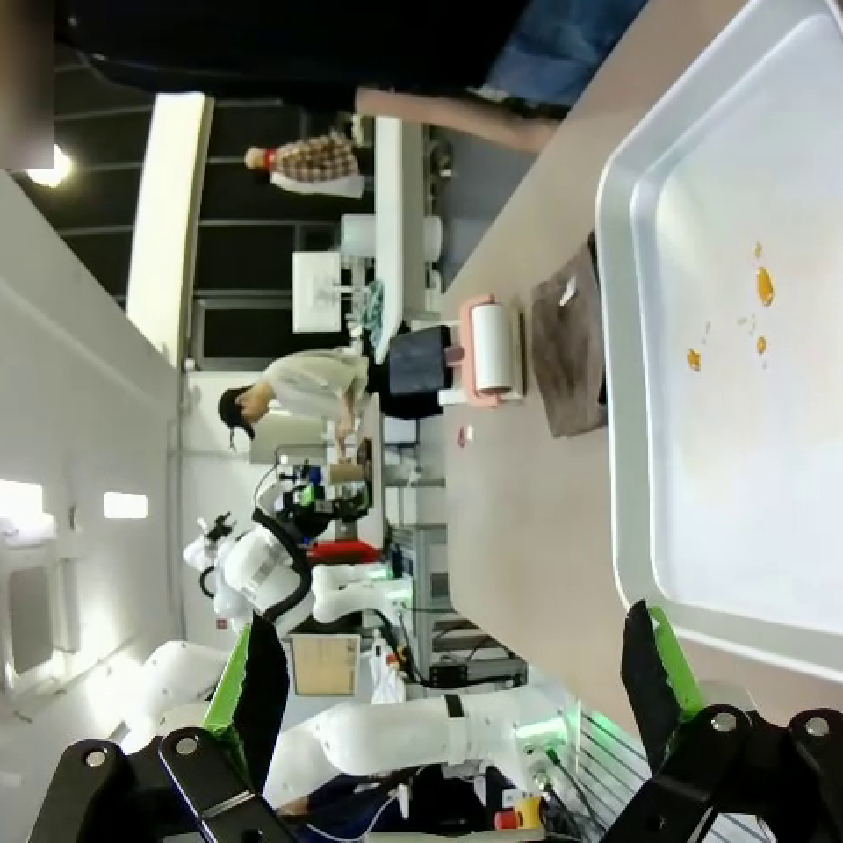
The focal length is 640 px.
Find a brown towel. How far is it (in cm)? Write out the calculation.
Location: (569, 360)
Endpoints: (563, 269), (571, 434)
Span in pixels = sqrt((571 - 563)^2 + (434 - 269)^2) = 165 px
Real span: about 16.4 cm
Depth = focal length * real span / span in pixels = 640 * 16.4 / 165 = 63.6 cm
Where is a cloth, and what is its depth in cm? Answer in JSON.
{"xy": [561, 43], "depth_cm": 58.3}
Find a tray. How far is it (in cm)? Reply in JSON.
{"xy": [784, 478], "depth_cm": 32.0}
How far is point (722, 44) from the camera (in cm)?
30.7
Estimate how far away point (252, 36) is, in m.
0.54
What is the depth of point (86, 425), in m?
3.63
